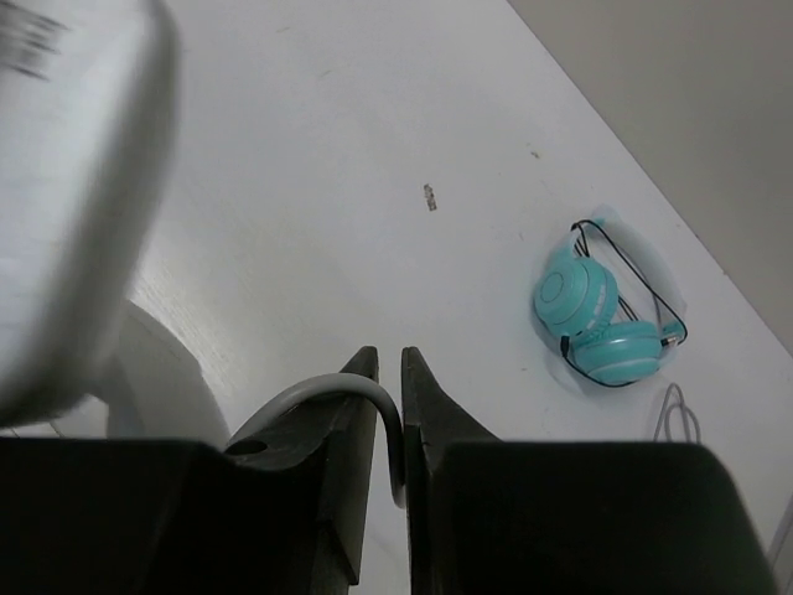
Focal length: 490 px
For alignment with the headphones at pixel (x=576, y=294), the direction of travel is right.
Depth-wise, along the approach, the headphones at pixel (x=576, y=294) lies in front of the fingers by twenty-two centimetres.
